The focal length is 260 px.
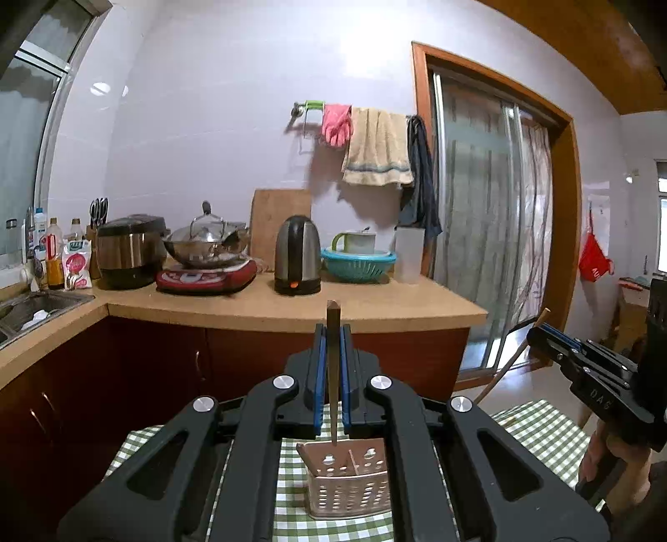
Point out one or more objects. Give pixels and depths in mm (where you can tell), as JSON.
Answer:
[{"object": "wooden counter", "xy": [291, 308], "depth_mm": 650}, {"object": "wooden chopstick", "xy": [332, 355], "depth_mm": 112}, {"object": "perforated pink utensil basket", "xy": [348, 488], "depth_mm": 224}, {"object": "green checked tablecloth", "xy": [537, 425]}, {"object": "sink", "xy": [37, 304]}]

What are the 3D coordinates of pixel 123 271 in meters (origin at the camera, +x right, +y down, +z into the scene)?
(-0.692, 0.008, 0.641)

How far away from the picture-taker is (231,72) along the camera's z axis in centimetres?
94.0

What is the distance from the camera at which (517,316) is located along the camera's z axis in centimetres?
168.7

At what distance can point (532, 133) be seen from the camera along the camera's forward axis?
138.4cm

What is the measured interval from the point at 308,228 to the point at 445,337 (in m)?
0.503

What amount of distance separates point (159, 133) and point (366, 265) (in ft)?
3.995

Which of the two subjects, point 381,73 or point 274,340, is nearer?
point 274,340

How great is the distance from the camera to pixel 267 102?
3.275 ft

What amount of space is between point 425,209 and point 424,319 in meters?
0.606

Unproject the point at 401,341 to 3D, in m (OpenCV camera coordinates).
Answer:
(0.180, 0.191, 0.643)

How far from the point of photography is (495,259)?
1527 millimetres

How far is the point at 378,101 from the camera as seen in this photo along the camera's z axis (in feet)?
3.421

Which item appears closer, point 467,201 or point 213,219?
point 213,219

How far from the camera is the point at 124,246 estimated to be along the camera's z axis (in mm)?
634

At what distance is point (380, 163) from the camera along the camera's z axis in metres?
1.011

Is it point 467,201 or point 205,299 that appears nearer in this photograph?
point 205,299

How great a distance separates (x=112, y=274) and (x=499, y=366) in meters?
2.431
